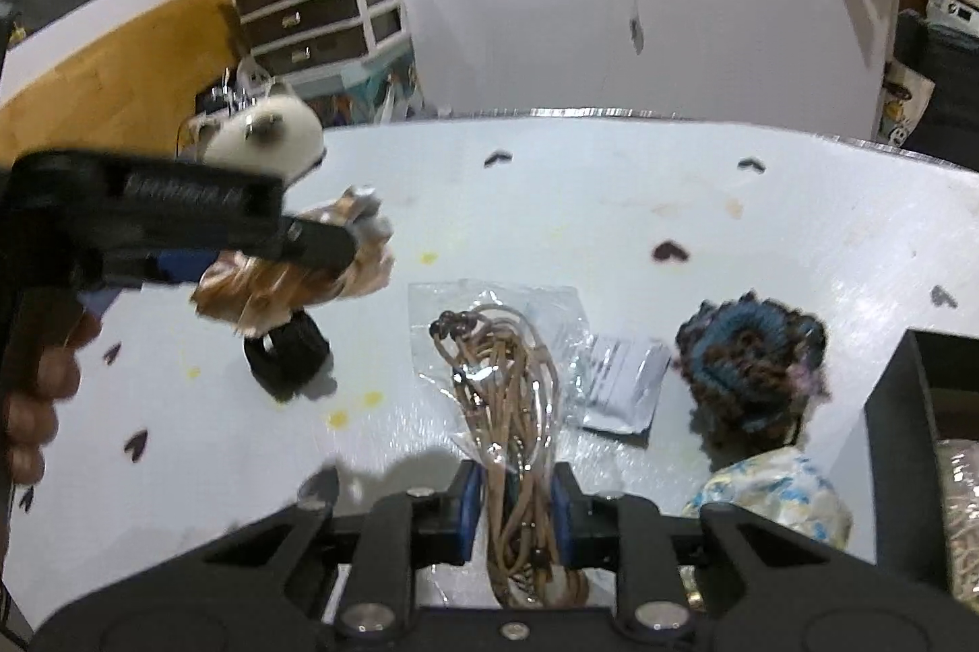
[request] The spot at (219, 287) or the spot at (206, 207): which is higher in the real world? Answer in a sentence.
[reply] The one that's higher is the spot at (206, 207).
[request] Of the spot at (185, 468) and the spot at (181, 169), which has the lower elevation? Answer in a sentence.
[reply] The one that's lower is the spot at (185, 468).
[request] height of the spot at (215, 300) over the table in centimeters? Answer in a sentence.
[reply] Relative to the table, the height of the spot at (215, 300) is 13.5 centimetres.
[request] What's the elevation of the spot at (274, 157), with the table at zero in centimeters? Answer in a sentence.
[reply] Relative to the table, the height of the spot at (274, 157) is 4.7 centimetres.
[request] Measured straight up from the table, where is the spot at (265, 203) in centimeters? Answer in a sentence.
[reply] Measured up from the table, the spot at (265, 203) is at 18.9 centimetres.
